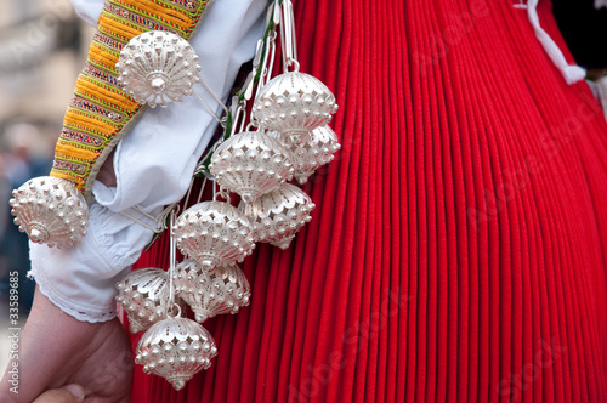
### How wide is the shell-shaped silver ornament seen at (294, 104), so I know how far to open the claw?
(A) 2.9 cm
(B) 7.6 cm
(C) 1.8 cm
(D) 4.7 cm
(D)

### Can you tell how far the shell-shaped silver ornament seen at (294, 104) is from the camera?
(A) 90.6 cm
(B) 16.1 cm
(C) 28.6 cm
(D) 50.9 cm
(D)

